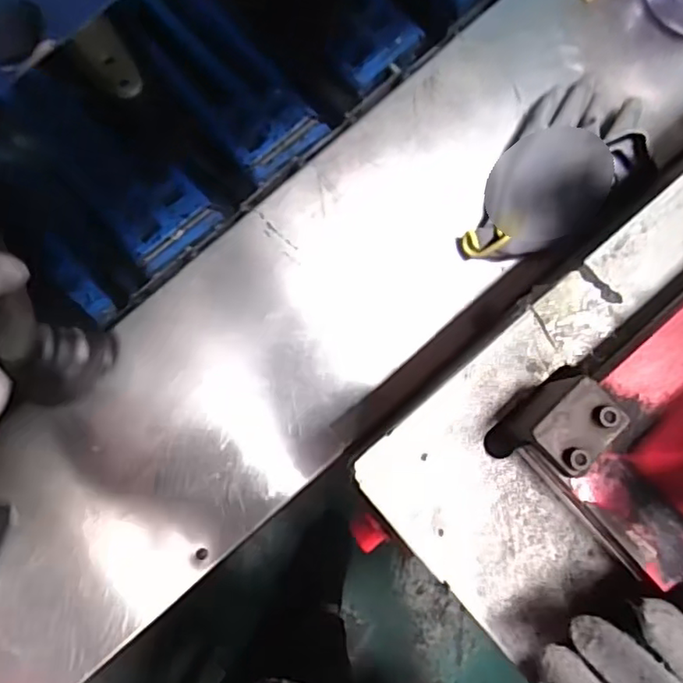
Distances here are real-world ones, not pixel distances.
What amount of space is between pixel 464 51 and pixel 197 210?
0.306 m

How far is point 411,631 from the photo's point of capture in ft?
4.023

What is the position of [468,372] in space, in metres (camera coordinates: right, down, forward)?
(0.084, 0.020, 0.410)

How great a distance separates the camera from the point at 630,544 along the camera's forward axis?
0.350 m

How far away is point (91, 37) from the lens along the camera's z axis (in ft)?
1.808

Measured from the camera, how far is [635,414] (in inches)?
14.18

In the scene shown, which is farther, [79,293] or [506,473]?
[79,293]

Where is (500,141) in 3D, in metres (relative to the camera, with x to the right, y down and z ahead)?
(0.152, -0.192, 0.594)

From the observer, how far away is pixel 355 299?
0.577 m

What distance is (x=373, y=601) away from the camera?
49.08 inches

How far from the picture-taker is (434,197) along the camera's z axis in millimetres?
592

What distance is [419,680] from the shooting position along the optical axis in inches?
46.98

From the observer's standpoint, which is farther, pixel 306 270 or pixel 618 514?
pixel 306 270

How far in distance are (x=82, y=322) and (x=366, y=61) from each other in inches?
15.00

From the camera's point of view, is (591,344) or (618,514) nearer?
(618,514)

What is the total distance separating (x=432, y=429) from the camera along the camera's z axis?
15.92 inches

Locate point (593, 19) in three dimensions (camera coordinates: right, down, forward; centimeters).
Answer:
(25.1, -32.0, 61.7)

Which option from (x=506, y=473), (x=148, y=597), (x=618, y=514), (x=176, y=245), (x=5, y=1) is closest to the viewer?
(x=5, y=1)

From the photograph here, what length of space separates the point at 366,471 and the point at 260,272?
25.4 cm

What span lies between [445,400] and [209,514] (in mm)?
268

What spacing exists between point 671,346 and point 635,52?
0.390 metres

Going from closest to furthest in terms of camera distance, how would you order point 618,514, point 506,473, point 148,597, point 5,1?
1. point 5,1
2. point 618,514
3. point 506,473
4. point 148,597

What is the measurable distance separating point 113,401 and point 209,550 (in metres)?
0.165
